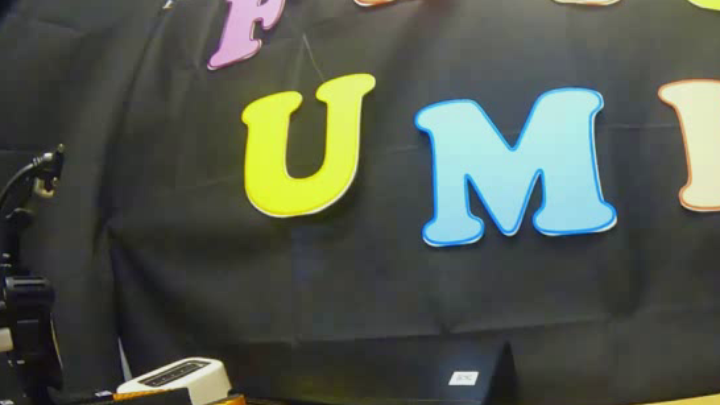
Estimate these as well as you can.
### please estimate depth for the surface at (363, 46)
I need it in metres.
approximately 0.896 m

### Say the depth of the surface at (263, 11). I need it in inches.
approximately 41.9 in

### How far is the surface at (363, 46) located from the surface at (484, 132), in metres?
approximately 0.375 m

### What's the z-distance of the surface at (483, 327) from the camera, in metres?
approximately 0.681 m

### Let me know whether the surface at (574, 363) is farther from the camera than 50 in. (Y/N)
N

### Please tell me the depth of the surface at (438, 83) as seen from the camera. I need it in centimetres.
approximately 80.3 cm

